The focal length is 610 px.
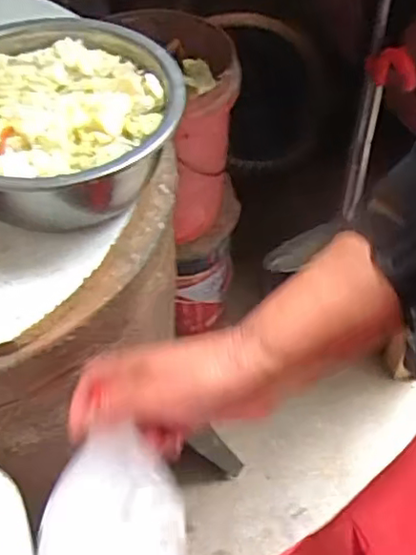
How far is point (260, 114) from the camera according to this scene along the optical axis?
5.125ft

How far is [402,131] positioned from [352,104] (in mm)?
504

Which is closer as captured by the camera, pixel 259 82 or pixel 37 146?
pixel 37 146

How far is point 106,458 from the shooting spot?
362 millimetres

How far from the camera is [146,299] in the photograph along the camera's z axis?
61.2 cm

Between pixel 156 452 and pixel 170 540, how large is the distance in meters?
0.055

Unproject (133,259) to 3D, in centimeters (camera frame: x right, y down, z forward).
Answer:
(-6.7, -1.5, 55.6)

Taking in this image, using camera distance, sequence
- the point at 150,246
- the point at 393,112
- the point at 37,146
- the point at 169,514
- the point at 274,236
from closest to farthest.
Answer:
the point at 169,514
the point at 37,146
the point at 150,246
the point at 393,112
the point at 274,236

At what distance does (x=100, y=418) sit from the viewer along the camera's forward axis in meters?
0.386

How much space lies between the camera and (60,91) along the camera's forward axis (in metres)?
0.573

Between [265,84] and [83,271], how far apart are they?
1088 millimetres

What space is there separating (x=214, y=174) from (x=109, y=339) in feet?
2.078

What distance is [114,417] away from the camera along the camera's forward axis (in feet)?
1.244

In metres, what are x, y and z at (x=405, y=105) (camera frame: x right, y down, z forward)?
(0.326, -0.280, 1.064)

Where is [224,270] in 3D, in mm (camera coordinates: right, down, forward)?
(37, -13, 1376)

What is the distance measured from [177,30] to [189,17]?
0.029 metres

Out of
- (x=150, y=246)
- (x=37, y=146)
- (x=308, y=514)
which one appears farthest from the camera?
(x=308, y=514)

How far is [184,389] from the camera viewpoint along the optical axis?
354 mm

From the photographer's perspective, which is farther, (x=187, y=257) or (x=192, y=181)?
(x=187, y=257)

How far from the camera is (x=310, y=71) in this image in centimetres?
148.8

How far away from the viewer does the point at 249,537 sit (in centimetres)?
116.7

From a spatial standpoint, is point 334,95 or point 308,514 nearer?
point 308,514

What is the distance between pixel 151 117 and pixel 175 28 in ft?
2.207
